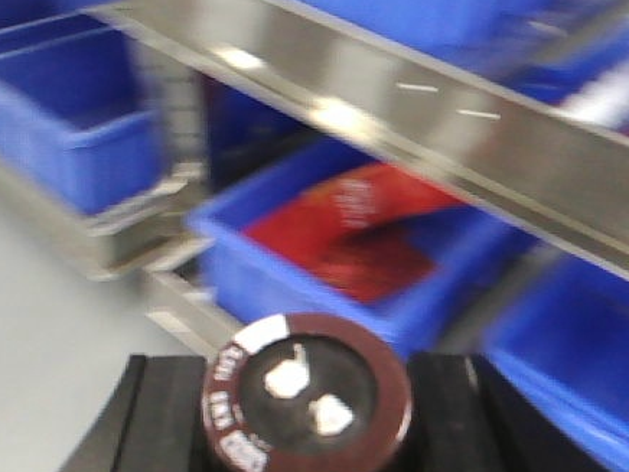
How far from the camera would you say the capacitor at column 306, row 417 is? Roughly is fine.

It's about 0.1 m away.

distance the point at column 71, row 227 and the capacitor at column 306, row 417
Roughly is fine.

Around 1.2 m, point to point.

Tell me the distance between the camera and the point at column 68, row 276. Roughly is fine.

Approximately 1.5 m.

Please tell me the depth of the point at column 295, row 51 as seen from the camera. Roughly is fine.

Close to 0.7 m.

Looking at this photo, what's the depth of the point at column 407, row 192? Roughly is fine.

Roughly 1.2 m from the viewpoint.

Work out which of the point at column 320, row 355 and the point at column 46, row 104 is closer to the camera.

The point at column 320, row 355 is in front.

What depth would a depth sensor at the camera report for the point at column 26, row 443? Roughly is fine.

It's roughly 1.2 m from the lens.

